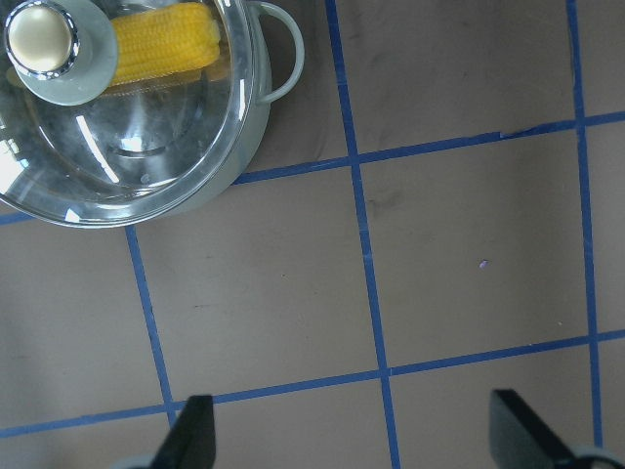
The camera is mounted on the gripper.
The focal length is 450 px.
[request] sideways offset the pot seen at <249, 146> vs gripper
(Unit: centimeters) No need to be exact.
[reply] 7 cm to the left
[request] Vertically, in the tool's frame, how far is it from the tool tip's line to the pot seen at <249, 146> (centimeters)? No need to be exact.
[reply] 11 cm up
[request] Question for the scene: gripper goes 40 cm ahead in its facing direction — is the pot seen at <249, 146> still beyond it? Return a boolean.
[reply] false
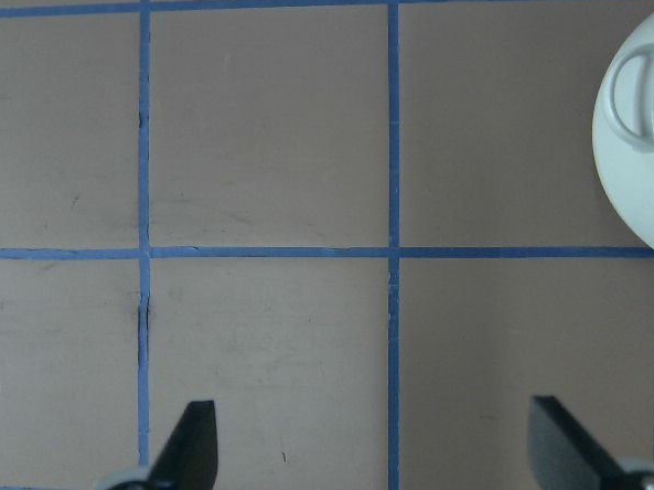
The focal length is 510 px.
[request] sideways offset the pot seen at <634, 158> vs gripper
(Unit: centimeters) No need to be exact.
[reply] 21 cm to the right
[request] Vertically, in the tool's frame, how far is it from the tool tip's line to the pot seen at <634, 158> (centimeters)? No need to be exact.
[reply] 8 cm up
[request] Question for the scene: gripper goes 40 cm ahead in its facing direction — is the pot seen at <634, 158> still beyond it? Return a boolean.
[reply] false
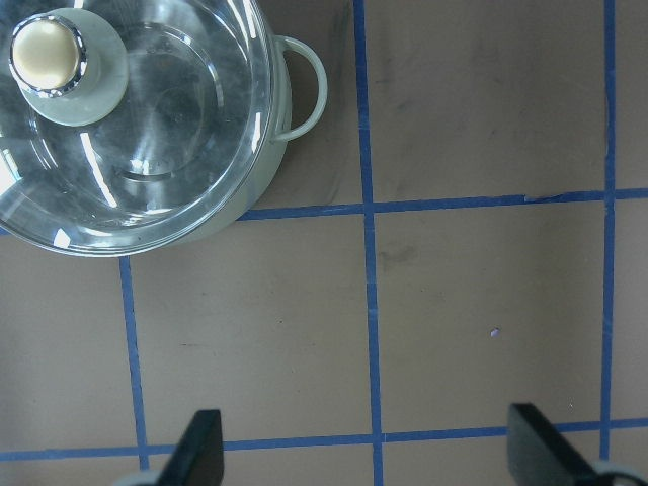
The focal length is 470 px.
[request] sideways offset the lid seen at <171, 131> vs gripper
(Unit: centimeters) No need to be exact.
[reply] 14 cm to the left
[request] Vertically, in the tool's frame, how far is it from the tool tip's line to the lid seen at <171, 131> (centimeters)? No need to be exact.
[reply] 13 cm up
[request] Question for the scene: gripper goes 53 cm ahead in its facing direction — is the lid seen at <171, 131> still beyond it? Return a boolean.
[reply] false
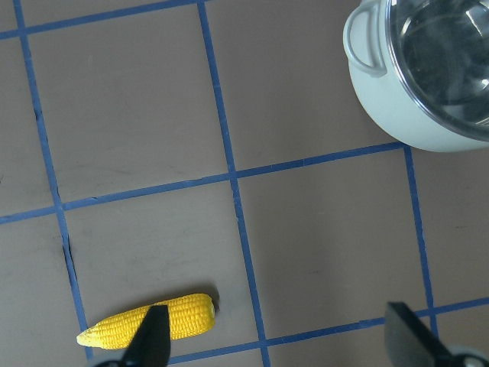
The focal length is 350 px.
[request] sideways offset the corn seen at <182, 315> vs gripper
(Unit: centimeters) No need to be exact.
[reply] 9 cm to the left
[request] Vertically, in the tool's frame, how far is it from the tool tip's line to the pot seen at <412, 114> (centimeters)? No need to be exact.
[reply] 11 cm up
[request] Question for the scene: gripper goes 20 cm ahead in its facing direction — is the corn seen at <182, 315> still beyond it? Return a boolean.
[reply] true
